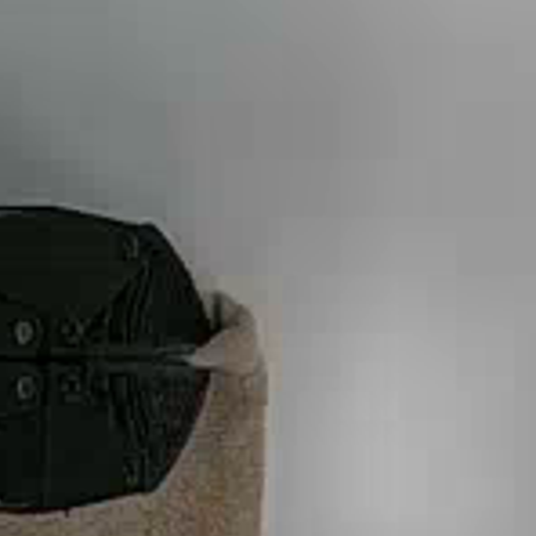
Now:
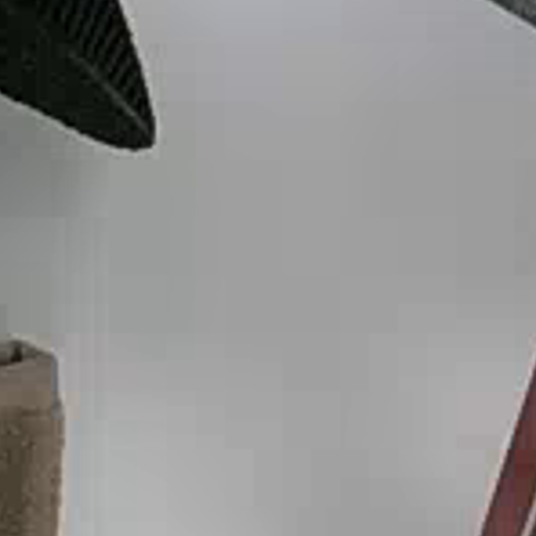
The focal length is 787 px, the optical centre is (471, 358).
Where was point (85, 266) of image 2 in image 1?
[310, 149]
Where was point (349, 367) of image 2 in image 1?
out of view
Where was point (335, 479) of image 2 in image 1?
out of view
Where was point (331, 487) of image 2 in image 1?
out of view
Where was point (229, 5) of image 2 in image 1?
out of view
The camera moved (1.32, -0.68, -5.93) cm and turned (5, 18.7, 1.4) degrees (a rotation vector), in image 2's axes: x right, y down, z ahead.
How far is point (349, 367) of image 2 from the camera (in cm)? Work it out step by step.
In image 1: out of view, so can't triangulate
Depth by eye ≈ 38.6 cm
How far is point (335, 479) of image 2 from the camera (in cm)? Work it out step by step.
In image 1: out of view, so can't triangulate
Depth by eye ≈ 41.3 cm
